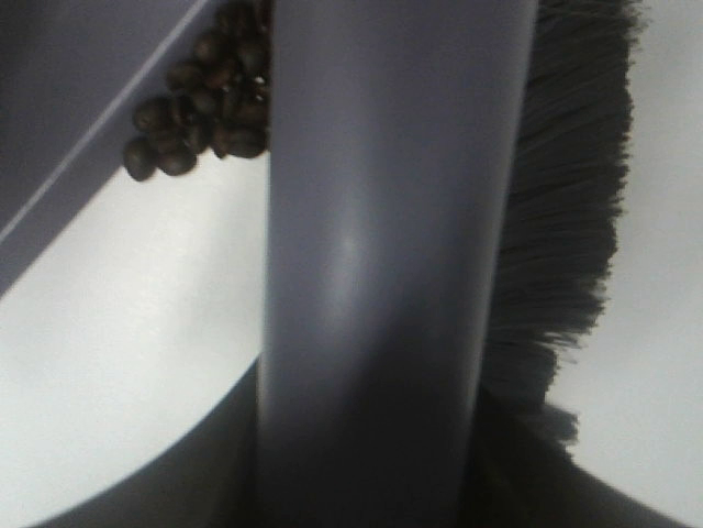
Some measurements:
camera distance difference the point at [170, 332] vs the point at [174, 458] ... 78 millimeters.
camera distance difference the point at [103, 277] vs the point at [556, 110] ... 25 millimeters.
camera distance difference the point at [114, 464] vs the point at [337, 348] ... 93 millimeters.
